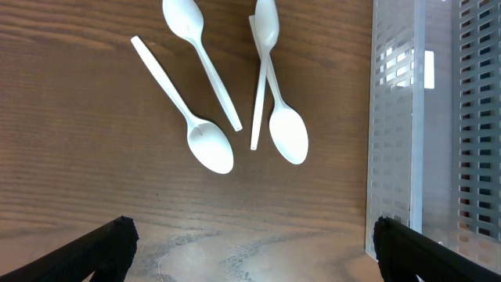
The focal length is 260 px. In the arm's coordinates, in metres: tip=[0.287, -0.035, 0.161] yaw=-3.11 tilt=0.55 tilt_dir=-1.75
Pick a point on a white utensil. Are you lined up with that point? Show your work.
White utensil: pixel (207, 141)
Going straight down, the gripper lands at: (229, 187)
Error right in the picture ≈ -0.024 m
Error up in the picture ≈ 0.048 m
Picture right, in the arm's axes = (cos(yaw), sin(yaw)) = (cos(-3.11), sin(-3.11)) = (-1.000, -0.032)
Picture up, in the arm's axes = (-sin(yaw), cos(yaw)) = (0.032, -1.000)
Move = error right × picture right + error up × picture up = -0.024 × (-1.000, -0.032) + 0.048 × (0.032, -1.000) = (0.026, -0.047) m
Target = tip + move = (0.287, -0.035) + (0.026, -0.047) = (0.313, -0.082) m
Distance to move = √(0.026² + (-0.047)²) = 0.054 m
Lined up (within 0.02 m)? 0.054 ≥ 0.02, so no
